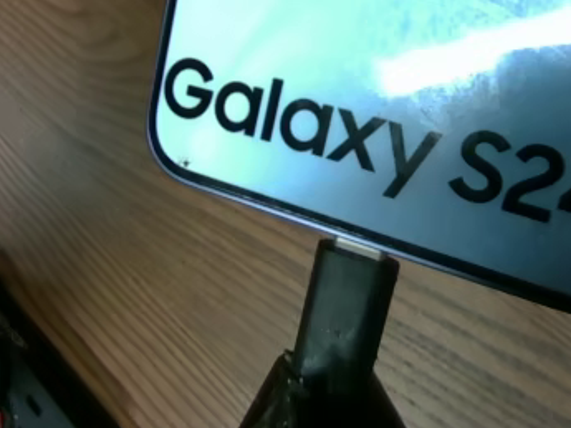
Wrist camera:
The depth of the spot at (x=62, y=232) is 15.1in.
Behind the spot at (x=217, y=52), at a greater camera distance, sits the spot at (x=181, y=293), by 9.8in.
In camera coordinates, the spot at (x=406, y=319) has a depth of 10.0in.
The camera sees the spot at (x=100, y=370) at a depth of 14.3in.
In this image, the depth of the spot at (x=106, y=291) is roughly 14.2in.
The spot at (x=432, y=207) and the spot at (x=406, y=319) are 7.8in apart.
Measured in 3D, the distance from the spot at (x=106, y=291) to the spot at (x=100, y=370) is 2.0in.
